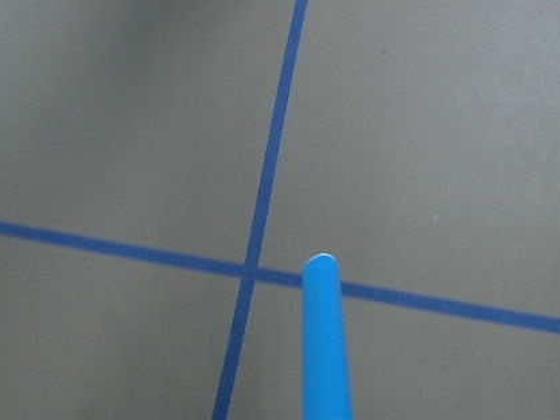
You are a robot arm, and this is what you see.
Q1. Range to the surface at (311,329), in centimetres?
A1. Roughly 21.3 centimetres from the viewpoint.

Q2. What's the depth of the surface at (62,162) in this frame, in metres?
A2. Its depth is about 0.480 metres.

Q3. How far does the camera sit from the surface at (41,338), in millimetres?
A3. Somewhere near 443 millimetres.

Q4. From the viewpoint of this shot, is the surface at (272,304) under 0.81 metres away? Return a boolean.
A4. True

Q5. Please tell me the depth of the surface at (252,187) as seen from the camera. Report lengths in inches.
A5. 18.1 inches, roughly.

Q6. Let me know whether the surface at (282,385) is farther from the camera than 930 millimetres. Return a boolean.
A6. False

